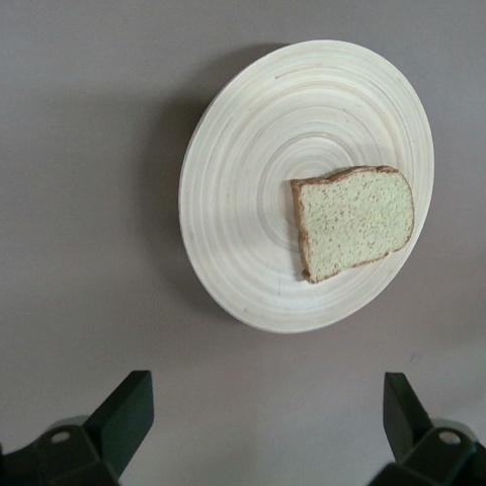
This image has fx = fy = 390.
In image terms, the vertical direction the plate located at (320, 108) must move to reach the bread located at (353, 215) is down.
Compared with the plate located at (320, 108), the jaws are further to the left in the image.
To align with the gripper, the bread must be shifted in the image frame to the left.
